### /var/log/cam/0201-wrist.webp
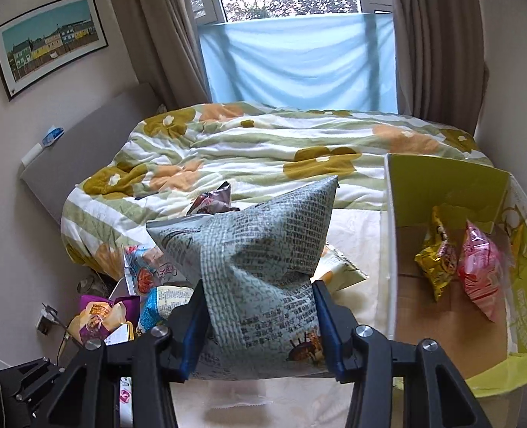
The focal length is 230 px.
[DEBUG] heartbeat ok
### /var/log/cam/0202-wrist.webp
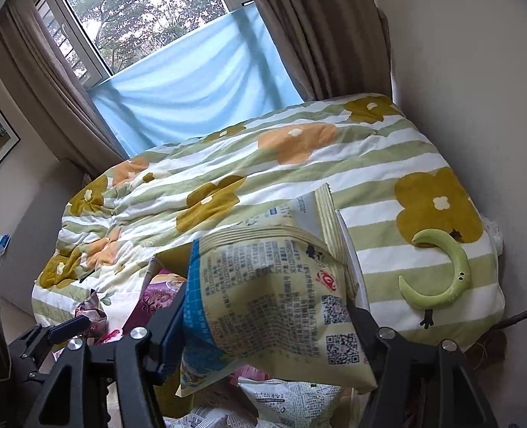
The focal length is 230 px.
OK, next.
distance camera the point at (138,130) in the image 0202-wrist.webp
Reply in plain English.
131.7 cm.

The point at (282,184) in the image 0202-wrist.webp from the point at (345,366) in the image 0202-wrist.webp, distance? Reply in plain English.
Looks like 64.5 cm.

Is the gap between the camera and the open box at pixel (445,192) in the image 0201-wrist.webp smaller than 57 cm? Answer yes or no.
yes

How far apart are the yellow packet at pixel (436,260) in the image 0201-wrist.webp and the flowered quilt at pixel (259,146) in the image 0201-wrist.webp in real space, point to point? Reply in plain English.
It comes to 79.5 cm.

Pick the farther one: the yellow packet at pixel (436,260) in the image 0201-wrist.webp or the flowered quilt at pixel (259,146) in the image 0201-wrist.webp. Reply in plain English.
Looks like the flowered quilt.

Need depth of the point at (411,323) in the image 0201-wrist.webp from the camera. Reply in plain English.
It's 21.5 cm away.

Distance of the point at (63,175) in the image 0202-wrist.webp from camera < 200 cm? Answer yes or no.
yes

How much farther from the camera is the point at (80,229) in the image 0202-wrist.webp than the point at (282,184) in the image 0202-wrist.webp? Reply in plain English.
My estimate is 23.3 cm.

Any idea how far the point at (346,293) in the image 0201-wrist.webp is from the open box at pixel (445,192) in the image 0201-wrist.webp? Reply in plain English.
Best guess: 22.1 cm.

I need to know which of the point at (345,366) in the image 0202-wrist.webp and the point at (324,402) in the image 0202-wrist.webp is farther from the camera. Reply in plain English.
I'd go with the point at (324,402) in the image 0202-wrist.webp.

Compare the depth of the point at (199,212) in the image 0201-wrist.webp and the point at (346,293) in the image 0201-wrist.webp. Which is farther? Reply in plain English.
The farther one is the point at (199,212) in the image 0201-wrist.webp.

